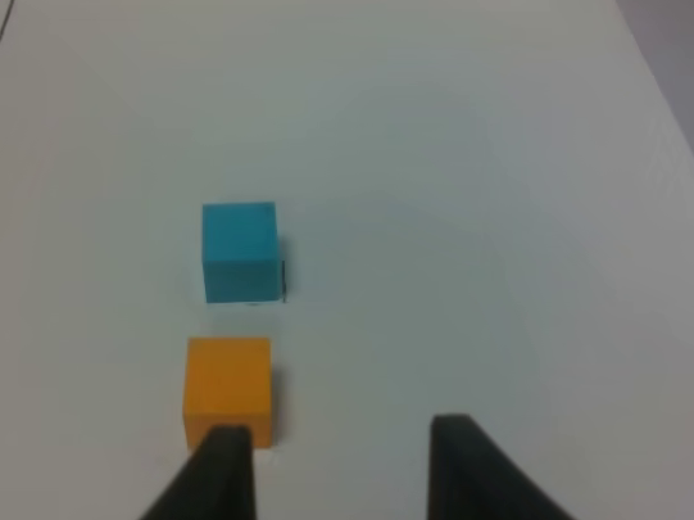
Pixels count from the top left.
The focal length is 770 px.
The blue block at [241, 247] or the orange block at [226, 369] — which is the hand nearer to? orange block
